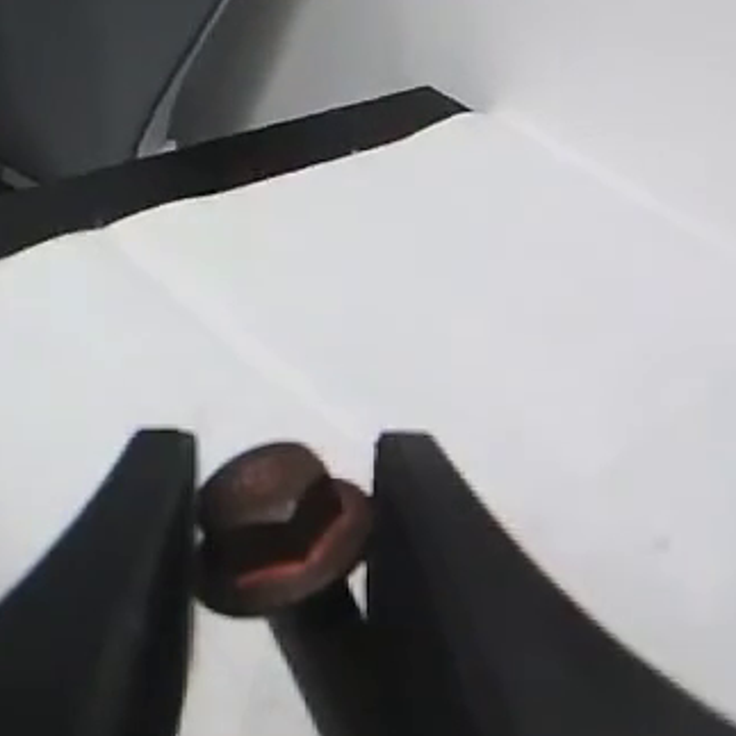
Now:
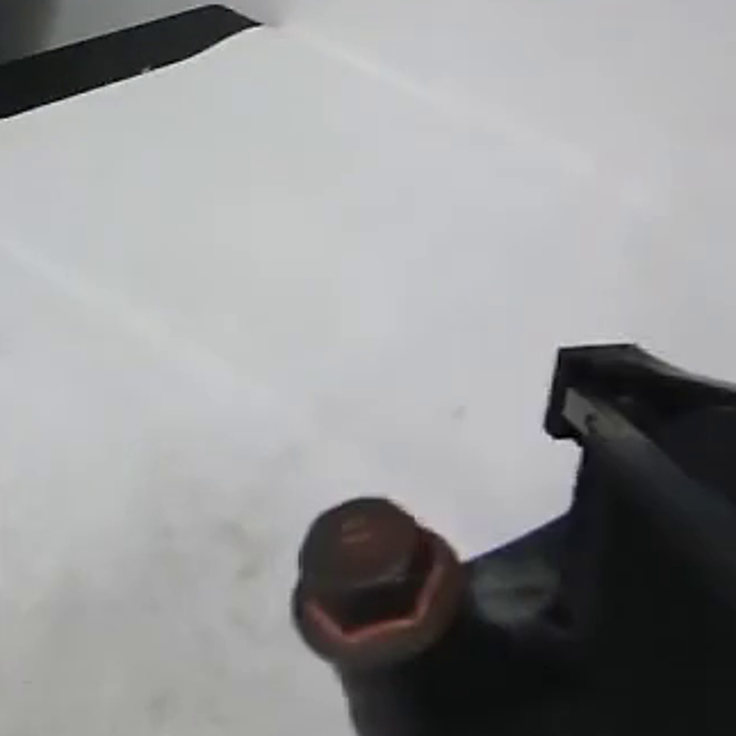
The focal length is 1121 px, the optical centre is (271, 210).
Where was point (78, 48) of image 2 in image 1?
[291, 126]
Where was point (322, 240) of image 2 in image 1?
[527, 341]
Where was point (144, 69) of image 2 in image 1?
[354, 150]
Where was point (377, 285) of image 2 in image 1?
[582, 395]
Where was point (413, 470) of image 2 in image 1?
[616, 600]
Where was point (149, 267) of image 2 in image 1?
[353, 355]
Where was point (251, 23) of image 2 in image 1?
[462, 108]
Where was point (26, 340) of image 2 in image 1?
[233, 419]
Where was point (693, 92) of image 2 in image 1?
out of view
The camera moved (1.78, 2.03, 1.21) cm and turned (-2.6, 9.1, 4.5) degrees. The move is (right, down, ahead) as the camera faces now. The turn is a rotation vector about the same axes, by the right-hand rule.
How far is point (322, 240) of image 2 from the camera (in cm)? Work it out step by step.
Same point in image 1: (527, 341)
Lens distortion: small
With the camera's turn undone = (527, 341) rotated by (2.6, -9.1, -4.5) degrees = (351, 274)
Parallax in y = 274 − 240 = 34 px
Pixels from centre = 274 − 210 = 64 px
Depth = (focal length × move down − pixels from centre × move ahead) ÷ parallax = (1121 × 2.03 − 64 × 1.21) ÷ 34 = (2275.63 − 77.44) ÷ 34 = 2198.19 ÷ 34 = 64.7 cm
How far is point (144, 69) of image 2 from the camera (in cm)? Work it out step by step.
Same point in image 1: (354, 150)
Lens distortion: small
With the camera's turn undone = (354, 150) rotated by (2.6, -9.1, -4.5) degrees = (169, 99)
Parallax in y = 99 − 69 = 30 px
Pixels from centre = 99 − 210 = -111 px
Depth = (focal length × move down − pixels from centre × move ahead) ÷ parallax = (1121 × 2.03 − (-111) × 1.21) ÷ 30 = (2275.63 − (-134.31)) ÷ 30 = 2409.94 ÷ 30 = 80.3 cm
